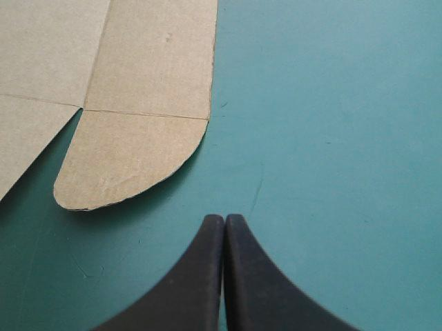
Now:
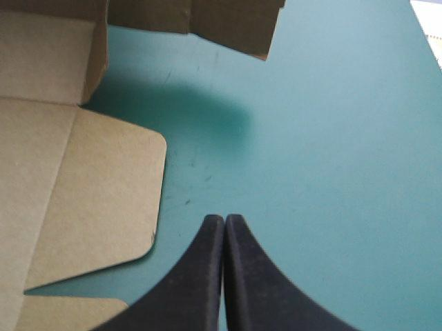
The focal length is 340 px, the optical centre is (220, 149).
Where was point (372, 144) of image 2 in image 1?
[427, 67]
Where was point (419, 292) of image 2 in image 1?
out of view
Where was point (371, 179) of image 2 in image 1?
[425, 109]
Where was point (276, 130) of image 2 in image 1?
[306, 50]
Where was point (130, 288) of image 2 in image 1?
[125, 235]
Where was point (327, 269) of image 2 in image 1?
[369, 216]
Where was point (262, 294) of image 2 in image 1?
on the gripper
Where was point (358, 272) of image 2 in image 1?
[409, 220]
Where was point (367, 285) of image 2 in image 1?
[420, 235]
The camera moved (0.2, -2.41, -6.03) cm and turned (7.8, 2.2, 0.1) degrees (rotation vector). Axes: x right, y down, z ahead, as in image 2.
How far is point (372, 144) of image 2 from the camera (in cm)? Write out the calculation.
In image 1: (427, 67)
Lens distortion: small
Without the rotation = (427, 67) rotated by (-7.8, -2.2, -0.1) degrees = (405, 116)
Disparity in x = 405 − 372 = 33 px
Pixels from centre = 405 − 220 = 185 px
Depth = (focal length × move right − pixels from centre × move ahead) / disparity = (340 × 0.2 − 185 × (-6.03)) / 33 = (68 − (-1115.55)) / 33 = 1183.55 / 33 = 35.9 cm
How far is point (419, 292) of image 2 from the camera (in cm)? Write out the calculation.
In image 1: out of view, so can't triangulate
Estimated depth ≈ 28.2 cm
